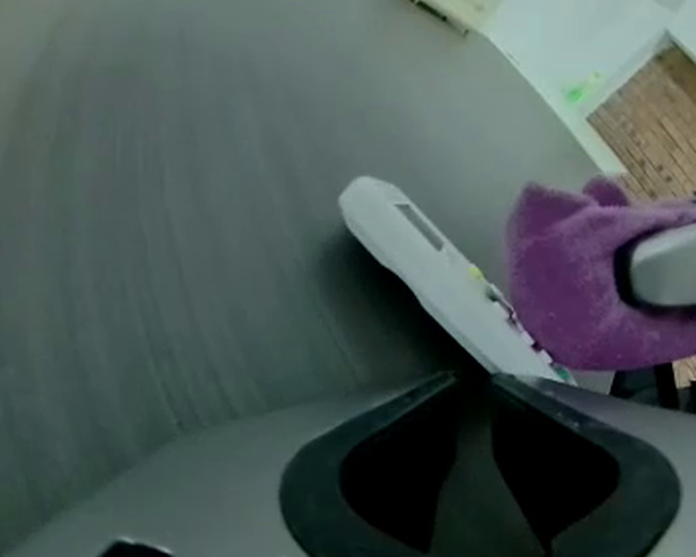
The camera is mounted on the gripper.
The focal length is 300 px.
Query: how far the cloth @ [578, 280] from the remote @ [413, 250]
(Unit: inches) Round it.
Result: approx. 2 in
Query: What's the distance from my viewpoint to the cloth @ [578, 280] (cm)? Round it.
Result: approx. 8 cm
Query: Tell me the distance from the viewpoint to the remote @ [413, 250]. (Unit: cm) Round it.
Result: approx. 10 cm
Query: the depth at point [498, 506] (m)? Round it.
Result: approx. 0.09 m
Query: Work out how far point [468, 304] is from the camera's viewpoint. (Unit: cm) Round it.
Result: approx. 10 cm
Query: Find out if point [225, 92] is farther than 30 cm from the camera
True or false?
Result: false
